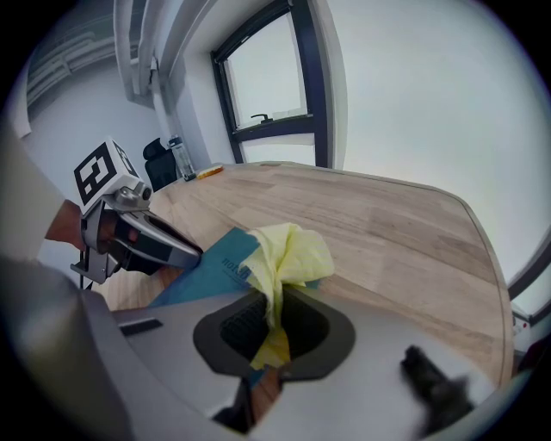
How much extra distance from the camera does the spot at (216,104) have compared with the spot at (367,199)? 65.2cm
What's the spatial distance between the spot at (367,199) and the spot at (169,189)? 87.1cm
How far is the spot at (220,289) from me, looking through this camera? 11.9cm
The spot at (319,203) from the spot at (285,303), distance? 18.6cm
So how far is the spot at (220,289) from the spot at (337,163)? 84.5cm
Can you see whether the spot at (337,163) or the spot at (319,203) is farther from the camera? The spot at (337,163)
